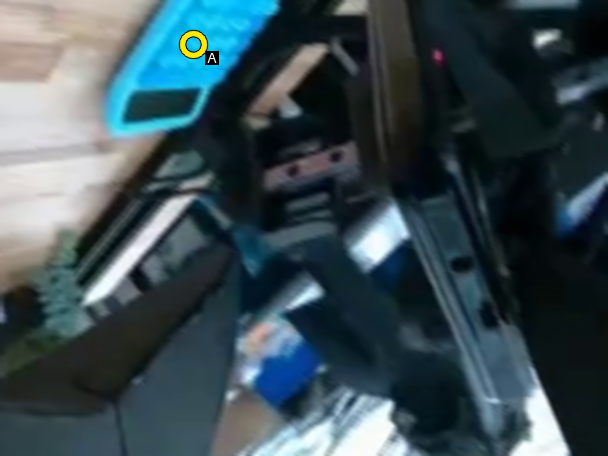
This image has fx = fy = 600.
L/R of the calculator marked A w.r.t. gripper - left
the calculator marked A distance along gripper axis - 0.382 metres
